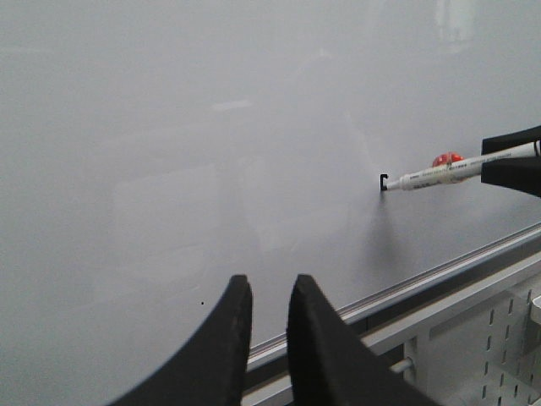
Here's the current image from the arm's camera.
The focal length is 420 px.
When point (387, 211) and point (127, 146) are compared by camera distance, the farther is point (387, 211).
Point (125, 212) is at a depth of 28.6 centimetres.
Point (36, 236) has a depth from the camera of 26.6 centimetres.
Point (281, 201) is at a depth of 33.6 centimetres.
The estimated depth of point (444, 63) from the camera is 38.0 centimetres.
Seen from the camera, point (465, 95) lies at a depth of 40.7 centimetres.
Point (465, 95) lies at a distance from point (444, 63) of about 4.7 centimetres.
